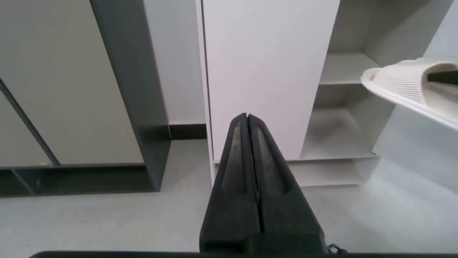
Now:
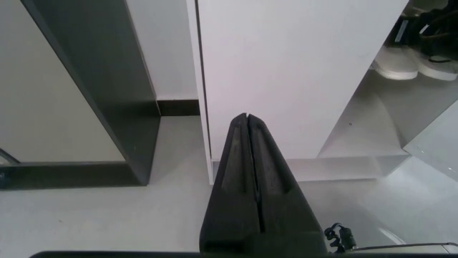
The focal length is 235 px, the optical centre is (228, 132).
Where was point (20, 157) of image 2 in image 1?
[61, 159]
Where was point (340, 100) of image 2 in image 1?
[308, 104]
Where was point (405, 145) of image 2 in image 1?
[372, 148]
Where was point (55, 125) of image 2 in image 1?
[96, 128]
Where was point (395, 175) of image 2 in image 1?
[375, 182]
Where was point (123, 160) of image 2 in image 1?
[142, 163]
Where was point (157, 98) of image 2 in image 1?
[169, 123]
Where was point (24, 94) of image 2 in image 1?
[82, 101]
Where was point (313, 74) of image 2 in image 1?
[285, 83]
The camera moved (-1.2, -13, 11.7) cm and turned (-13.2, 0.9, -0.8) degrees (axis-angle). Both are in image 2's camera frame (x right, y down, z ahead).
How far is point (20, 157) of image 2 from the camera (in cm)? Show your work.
Match in image 1: (61, 159)
Lens distortion: small
With the camera's turn undone = (61, 159) rotated by (13.2, -0.9, 0.8) degrees = (55, 102)
Shift in y = 102 - 157 = -55 px
Pixels from centre = 102 - 132 = -30 px
Depth = (focal length * move down - pixels from centre * move ahead) / shift = (235 * (-13) - (-30) * 11.7) / (-55) = (-3055 - (-351)) / (-55) = -2704 / (-55) = 49.2 cm
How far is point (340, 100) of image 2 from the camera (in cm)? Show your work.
Match in image 1: (308, 104)
Lens distortion: small
With the camera's turn undone = (308, 104) rotated by (13.2, -0.9, 0.8) degrees = (309, 48)
Shift in y = 48 - 100 = -52 px
Pixels from centre = 48 - 132 = -84 px
Depth = (focal length * move down - pixels from centre * move ahead) / shift = (235 * (-13) - (-84) * 11.7) / (-52) = (-3055 - (-982.8)) / (-52) = -2072.2 / (-52) = 39.8 cm
